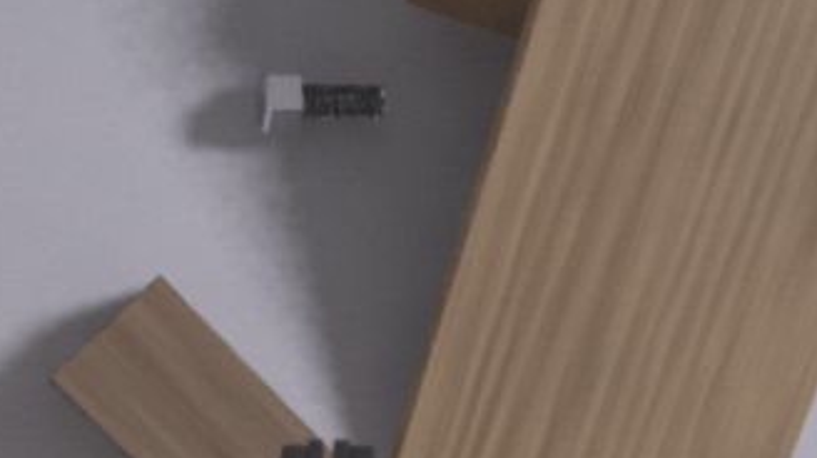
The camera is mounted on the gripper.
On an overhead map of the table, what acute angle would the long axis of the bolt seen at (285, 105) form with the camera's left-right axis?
5°

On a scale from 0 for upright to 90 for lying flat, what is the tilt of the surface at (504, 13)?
0°

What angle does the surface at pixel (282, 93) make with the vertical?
88°

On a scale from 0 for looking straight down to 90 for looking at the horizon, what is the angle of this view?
22°

